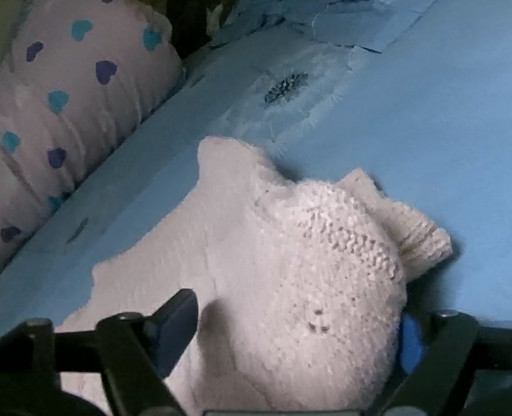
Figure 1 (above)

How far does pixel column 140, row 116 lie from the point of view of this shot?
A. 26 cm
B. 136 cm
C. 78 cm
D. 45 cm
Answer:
C.
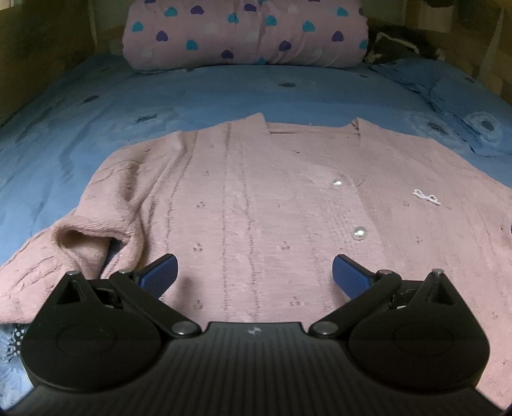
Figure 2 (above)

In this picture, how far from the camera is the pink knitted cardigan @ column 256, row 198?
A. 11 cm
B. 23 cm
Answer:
B.
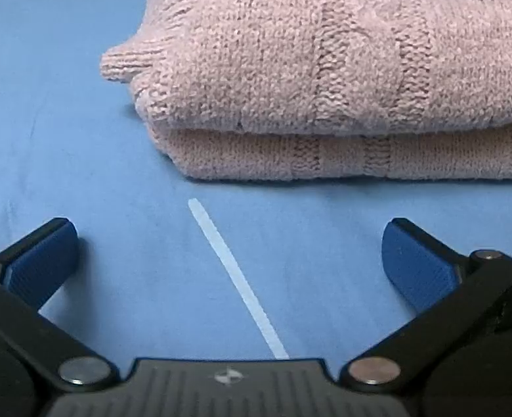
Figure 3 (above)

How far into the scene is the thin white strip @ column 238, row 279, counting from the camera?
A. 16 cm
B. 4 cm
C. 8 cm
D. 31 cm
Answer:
A.
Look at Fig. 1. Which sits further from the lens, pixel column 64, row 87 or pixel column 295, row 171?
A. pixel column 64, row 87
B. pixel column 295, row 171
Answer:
A.
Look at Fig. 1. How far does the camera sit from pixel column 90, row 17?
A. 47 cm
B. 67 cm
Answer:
B.
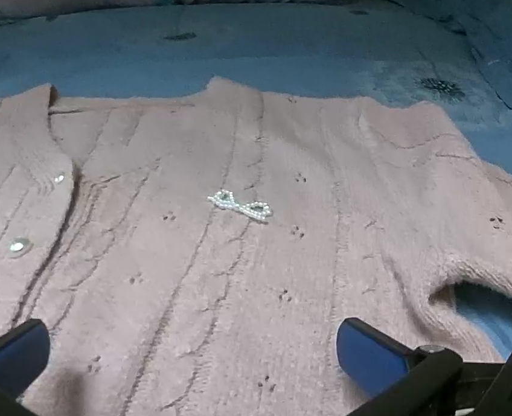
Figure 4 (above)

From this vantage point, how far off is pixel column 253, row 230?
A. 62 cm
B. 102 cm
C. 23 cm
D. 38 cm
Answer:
C.
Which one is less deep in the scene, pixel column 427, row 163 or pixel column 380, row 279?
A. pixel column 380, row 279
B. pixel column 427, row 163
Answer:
A.
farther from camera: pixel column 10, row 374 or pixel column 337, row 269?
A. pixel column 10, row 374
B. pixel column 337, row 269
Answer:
B.
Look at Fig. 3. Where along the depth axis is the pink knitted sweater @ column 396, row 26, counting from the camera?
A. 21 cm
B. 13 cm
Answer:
B.
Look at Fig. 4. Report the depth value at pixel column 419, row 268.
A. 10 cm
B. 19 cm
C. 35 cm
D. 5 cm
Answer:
B.
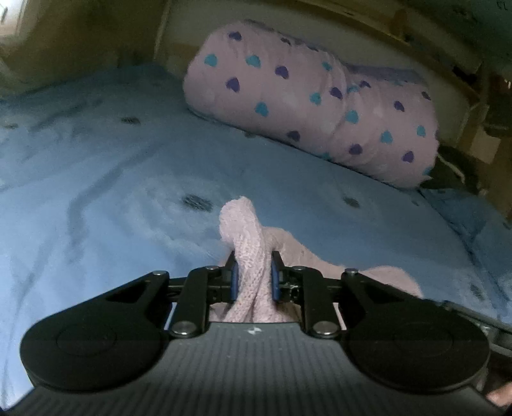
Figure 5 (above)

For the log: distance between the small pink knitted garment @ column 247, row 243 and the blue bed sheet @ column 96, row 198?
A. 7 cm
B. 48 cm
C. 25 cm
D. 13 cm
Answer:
C.
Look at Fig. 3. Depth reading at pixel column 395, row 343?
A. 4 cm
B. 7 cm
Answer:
B.
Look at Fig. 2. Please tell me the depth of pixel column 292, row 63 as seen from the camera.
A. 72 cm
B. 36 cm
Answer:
A.
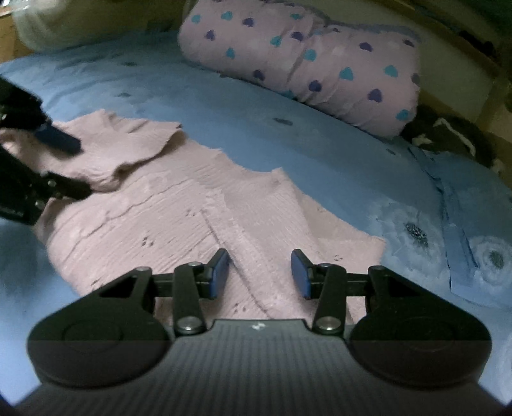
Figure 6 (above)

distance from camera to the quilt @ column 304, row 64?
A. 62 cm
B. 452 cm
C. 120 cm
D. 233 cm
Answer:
A.
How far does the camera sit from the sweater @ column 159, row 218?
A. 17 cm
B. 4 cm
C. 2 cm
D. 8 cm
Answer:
A.
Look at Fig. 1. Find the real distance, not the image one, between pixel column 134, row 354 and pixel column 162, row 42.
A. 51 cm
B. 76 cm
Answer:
B.
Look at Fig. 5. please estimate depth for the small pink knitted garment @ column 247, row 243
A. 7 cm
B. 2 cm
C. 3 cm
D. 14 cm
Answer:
D.
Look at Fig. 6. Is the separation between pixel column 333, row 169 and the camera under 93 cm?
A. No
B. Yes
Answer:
B.
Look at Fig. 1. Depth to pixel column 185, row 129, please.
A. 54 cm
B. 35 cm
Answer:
A.
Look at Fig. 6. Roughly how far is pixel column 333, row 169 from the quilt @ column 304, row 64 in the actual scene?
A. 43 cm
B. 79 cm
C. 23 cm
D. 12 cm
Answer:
A.
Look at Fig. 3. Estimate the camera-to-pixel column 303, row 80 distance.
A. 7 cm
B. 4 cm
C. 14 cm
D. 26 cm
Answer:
C.
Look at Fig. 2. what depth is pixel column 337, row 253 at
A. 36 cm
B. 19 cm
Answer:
B.
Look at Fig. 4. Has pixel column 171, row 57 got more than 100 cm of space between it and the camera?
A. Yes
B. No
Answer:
B.
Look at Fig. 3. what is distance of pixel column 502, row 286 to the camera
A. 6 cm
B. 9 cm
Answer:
B.
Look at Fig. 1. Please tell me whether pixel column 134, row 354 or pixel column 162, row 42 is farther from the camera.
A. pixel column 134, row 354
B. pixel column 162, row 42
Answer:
B.
